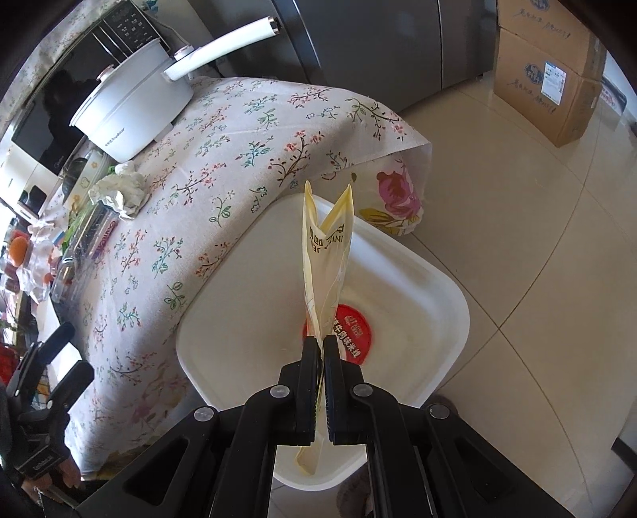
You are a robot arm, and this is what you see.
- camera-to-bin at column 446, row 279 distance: 173 mm
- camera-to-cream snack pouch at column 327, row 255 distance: 119 mm
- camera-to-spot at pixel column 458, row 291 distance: 169 mm
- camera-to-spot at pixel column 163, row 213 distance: 223 mm
